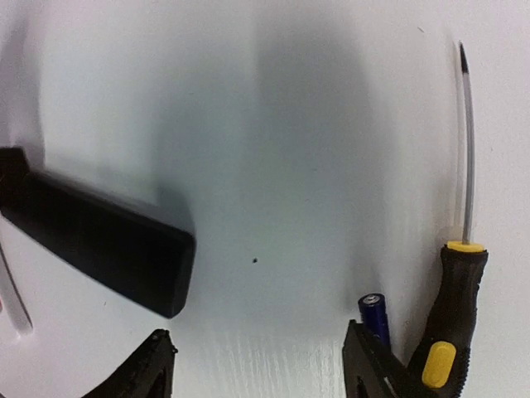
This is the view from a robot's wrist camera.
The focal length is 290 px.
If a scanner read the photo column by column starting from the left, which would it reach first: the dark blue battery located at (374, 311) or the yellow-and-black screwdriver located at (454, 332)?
The dark blue battery.
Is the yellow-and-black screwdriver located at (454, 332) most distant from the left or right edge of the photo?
Left.
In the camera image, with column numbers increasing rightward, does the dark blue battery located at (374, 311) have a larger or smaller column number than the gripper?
Larger.
